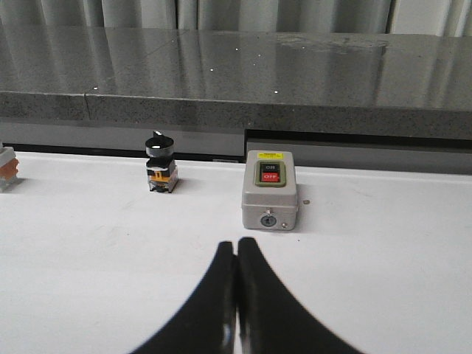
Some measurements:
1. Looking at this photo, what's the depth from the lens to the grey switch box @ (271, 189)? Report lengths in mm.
378 millimeters
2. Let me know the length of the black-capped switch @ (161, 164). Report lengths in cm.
7.8 centimeters
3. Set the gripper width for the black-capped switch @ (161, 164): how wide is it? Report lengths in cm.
3.4 centimeters
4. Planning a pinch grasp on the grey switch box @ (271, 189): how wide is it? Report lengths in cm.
5.7 centimeters
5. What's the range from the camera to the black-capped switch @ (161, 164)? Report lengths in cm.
44.0 centimeters
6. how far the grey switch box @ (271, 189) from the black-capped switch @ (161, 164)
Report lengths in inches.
5.7 inches
